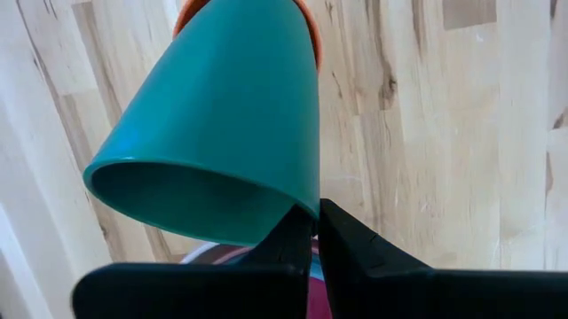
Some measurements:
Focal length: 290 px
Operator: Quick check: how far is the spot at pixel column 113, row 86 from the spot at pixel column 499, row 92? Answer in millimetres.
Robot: About 345 millimetres
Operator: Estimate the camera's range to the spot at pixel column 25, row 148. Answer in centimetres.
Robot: About 26.7 centimetres
